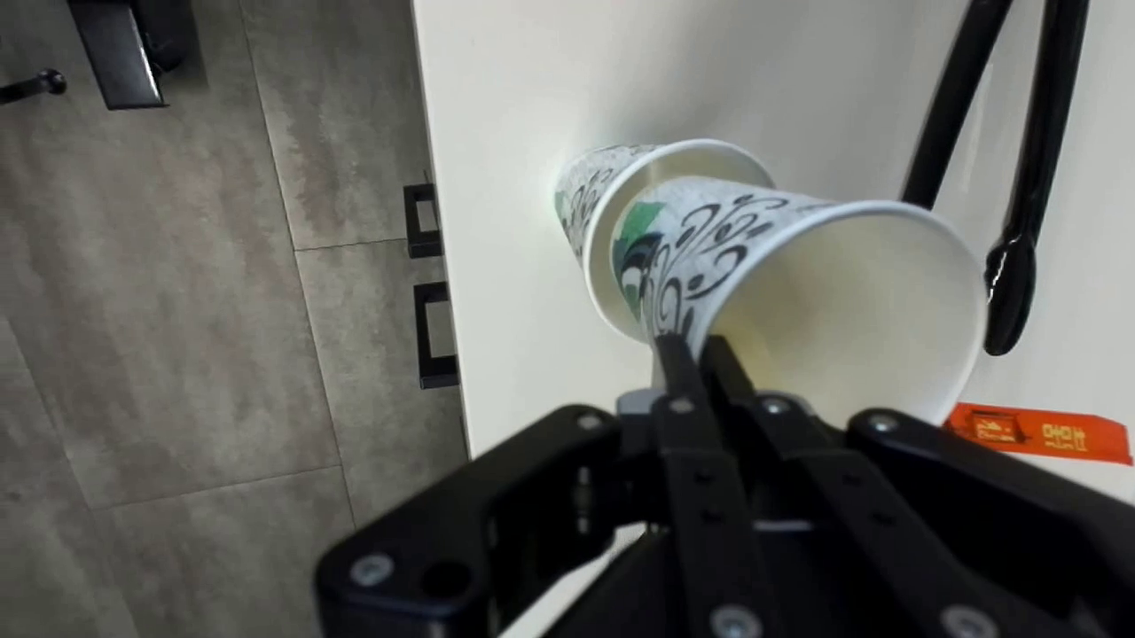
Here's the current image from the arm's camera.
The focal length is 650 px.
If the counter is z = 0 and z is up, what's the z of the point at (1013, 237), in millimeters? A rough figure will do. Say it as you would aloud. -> Nineteen millimetres.
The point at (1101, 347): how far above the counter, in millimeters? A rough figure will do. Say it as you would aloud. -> Zero millimetres.
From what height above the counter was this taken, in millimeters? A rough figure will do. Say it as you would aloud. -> Three hundred forty-five millimetres.
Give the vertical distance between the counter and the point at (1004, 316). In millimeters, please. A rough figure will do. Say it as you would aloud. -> Twenty-two millimetres.
